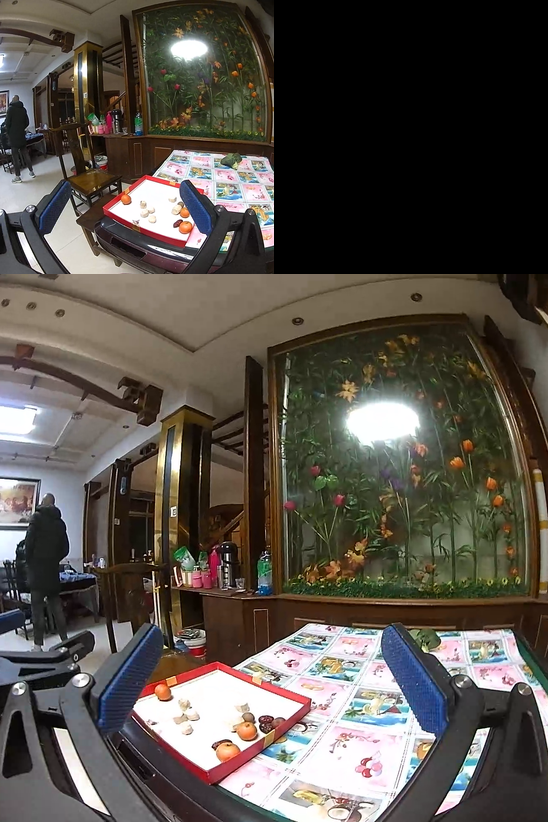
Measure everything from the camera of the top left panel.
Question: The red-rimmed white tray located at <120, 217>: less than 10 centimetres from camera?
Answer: No

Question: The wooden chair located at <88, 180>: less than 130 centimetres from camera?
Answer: Yes

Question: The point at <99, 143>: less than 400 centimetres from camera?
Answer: Yes

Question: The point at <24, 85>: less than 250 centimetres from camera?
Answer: No

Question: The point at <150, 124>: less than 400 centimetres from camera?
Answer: Yes

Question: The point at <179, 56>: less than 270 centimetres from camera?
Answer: Yes

